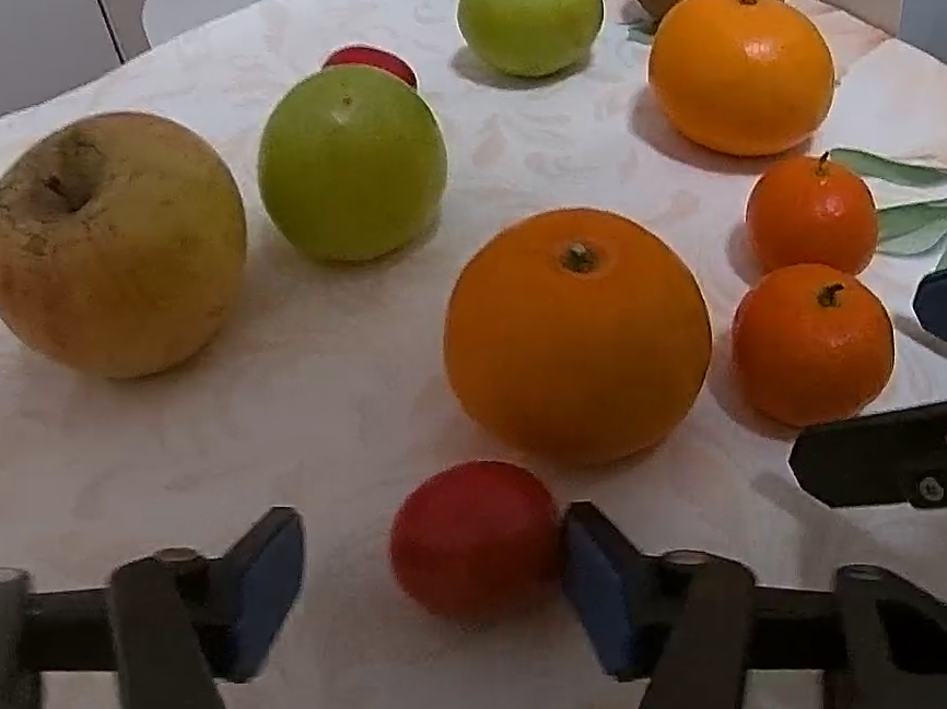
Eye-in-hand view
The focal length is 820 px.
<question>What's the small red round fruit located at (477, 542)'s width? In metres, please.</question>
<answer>0.03 m</answer>
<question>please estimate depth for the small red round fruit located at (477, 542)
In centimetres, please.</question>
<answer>14 cm</answer>
